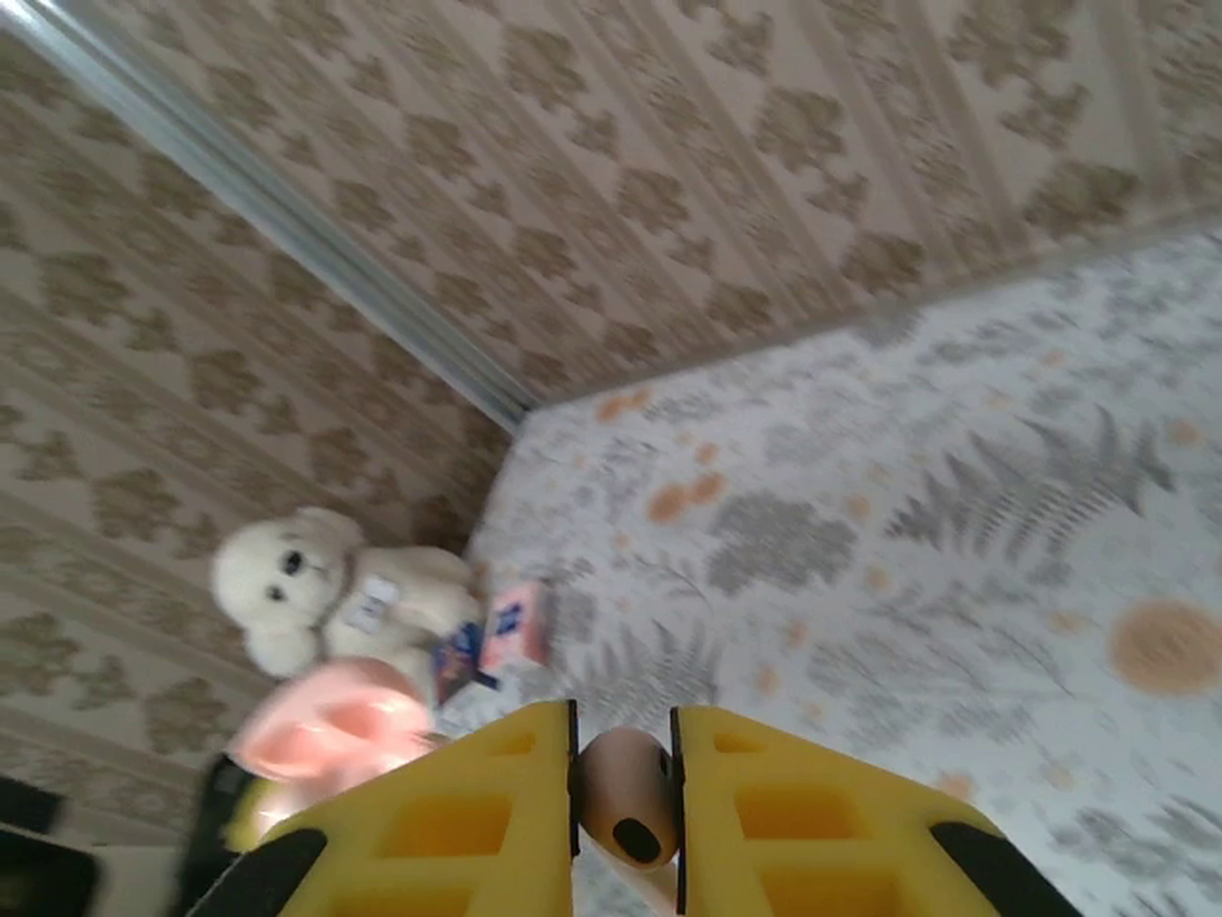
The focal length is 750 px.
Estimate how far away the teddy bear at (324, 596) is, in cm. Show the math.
Actual span ≈ 23.5 cm
Edges: (212, 578), (474, 621)
Span in pixels = √((474 − 212)² + (621 − 578)²) = 266 px
Distance = focal length × actual span / span in pixels = 750 × 23.5 / 266 = 66.3 cm
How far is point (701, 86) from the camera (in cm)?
52.5
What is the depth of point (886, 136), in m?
0.511
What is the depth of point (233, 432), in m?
0.724
